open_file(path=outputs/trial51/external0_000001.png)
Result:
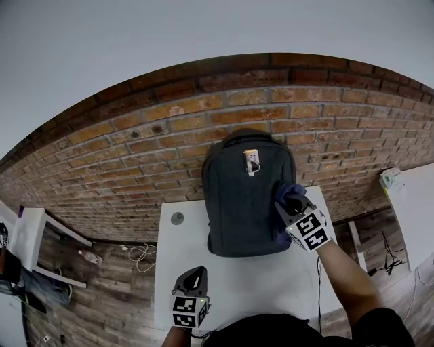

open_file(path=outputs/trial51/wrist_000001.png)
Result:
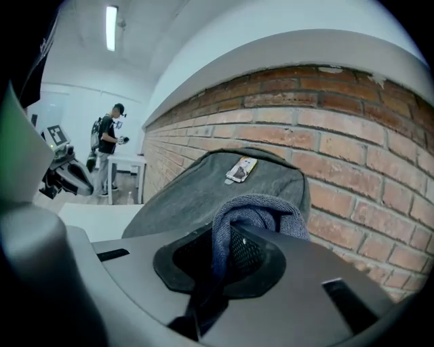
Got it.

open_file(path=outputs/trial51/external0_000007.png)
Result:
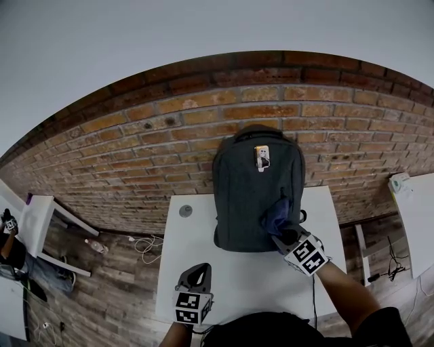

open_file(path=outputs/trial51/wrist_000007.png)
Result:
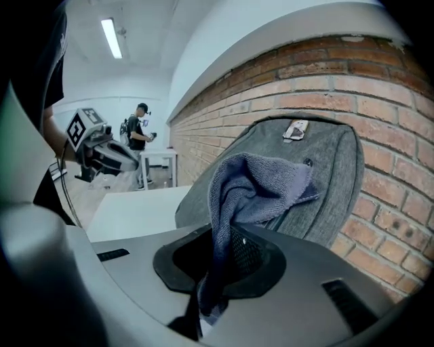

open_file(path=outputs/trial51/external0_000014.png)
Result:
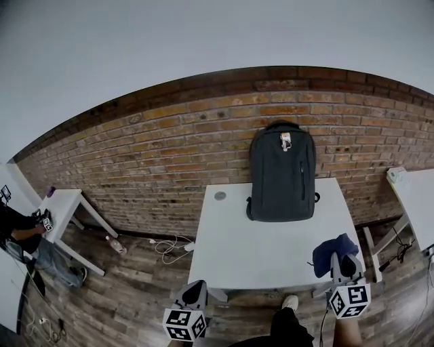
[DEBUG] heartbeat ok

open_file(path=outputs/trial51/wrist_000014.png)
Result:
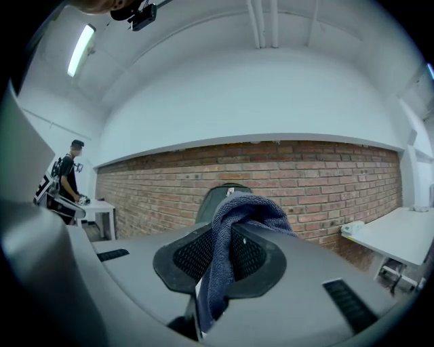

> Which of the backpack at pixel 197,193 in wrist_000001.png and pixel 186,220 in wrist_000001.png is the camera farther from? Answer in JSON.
{"result": "backpack at pixel 197,193 in wrist_000001.png"}
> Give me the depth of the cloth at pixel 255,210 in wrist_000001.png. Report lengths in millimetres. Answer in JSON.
{"result_mm": 99}
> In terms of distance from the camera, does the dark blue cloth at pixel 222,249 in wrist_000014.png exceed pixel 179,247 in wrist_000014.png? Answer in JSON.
{"result": true}
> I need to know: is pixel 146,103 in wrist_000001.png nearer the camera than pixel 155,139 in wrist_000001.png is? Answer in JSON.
{"result": false}
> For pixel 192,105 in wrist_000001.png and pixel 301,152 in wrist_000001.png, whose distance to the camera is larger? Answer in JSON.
{"result": "pixel 192,105 in wrist_000001.png"}
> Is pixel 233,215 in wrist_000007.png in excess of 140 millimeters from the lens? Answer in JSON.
{"result": false}
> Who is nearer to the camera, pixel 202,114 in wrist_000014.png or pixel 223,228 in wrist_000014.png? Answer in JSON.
{"result": "pixel 223,228 in wrist_000014.png"}
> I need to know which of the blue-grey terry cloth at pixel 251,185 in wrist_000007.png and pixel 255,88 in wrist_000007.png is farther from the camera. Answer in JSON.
{"result": "pixel 255,88 in wrist_000007.png"}
